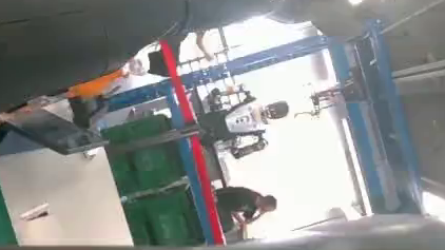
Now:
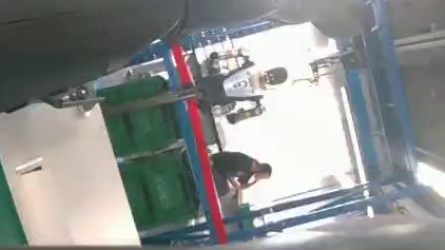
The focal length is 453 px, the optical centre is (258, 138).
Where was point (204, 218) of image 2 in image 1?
out of view
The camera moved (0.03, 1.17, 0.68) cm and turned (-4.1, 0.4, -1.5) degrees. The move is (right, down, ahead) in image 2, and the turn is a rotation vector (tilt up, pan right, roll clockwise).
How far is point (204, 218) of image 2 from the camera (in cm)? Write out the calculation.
Same point in image 1: out of view, so can't triangulate
Depth by eye: about 221.2 cm
